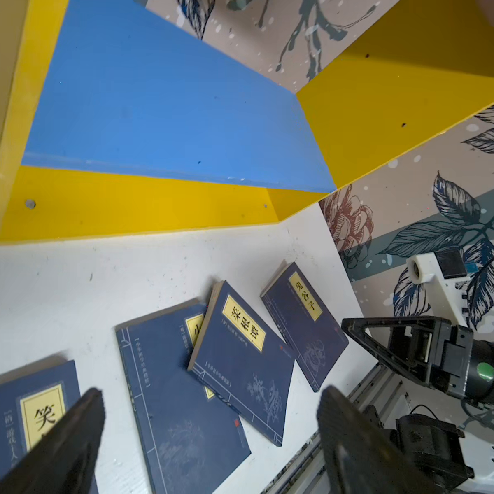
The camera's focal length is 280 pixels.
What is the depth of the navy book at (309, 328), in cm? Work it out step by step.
Actual span ≈ 19.2 cm
Edges: (277, 273), (331, 367)
Span in pixels = √((331 - 277)² + (367 - 273)²) = 108 px
Depth = focal length × actual span / span in pixels = 280 × 19.2 / 108 = 49.8 cm
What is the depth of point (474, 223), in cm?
60.6
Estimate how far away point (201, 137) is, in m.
0.292
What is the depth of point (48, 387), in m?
0.239
